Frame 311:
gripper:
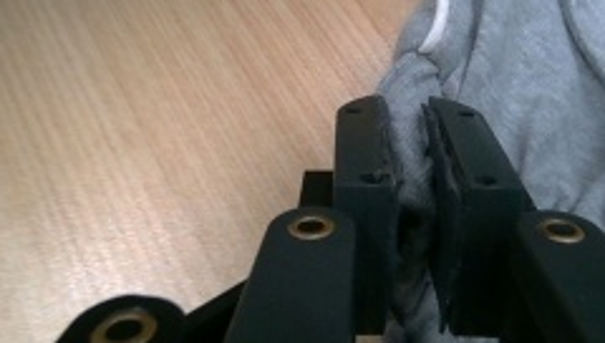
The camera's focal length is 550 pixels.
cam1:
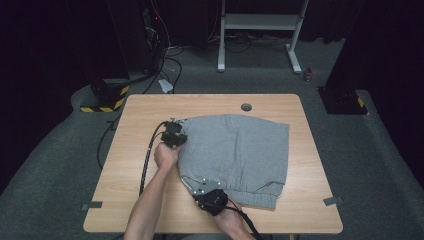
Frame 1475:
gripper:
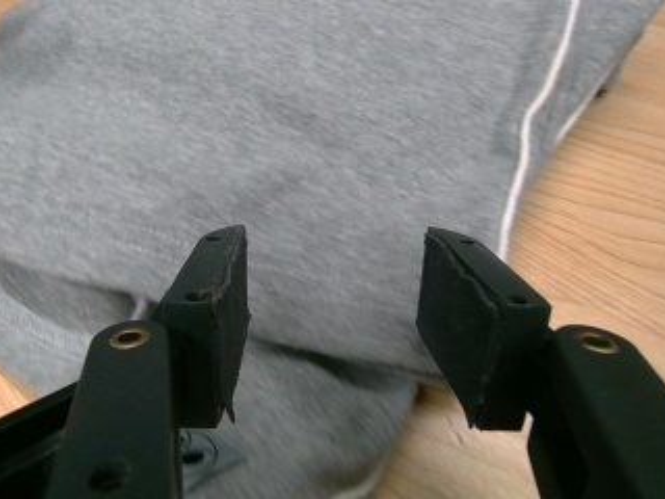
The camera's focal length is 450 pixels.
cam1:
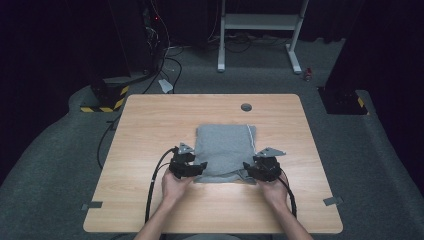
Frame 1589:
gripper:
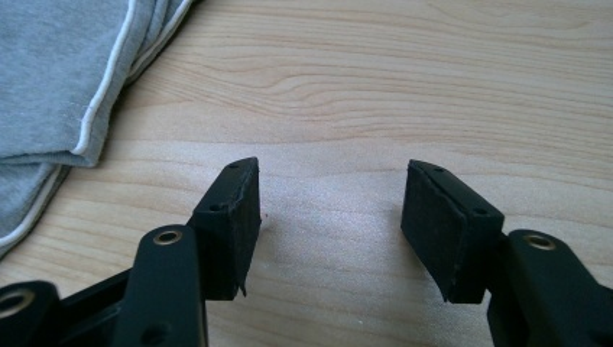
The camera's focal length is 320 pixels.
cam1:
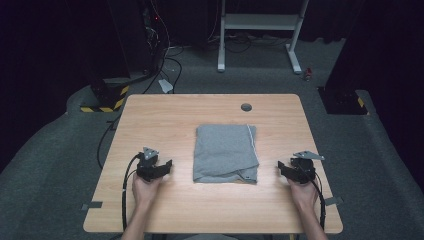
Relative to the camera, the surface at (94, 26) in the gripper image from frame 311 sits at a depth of fourteen centimetres.
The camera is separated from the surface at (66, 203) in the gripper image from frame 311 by twelve centimetres.
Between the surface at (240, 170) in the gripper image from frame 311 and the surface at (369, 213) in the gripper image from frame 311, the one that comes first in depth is the surface at (369, 213) in the gripper image from frame 311.
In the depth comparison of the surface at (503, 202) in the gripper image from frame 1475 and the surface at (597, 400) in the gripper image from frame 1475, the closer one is the surface at (597, 400) in the gripper image from frame 1475.
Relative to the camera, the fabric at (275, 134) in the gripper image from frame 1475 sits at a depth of fourteen centimetres.
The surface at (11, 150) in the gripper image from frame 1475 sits thirteen centimetres from the camera.
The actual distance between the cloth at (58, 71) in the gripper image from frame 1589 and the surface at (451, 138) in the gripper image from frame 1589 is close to seventeen centimetres.
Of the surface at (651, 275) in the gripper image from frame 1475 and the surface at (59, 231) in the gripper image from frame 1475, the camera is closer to the surface at (59, 231) in the gripper image from frame 1475.
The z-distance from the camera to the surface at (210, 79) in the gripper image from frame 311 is thirteen centimetres.
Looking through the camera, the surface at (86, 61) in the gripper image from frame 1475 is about sixteen centimetres away.
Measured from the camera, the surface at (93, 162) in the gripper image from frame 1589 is twelve centimetres away.
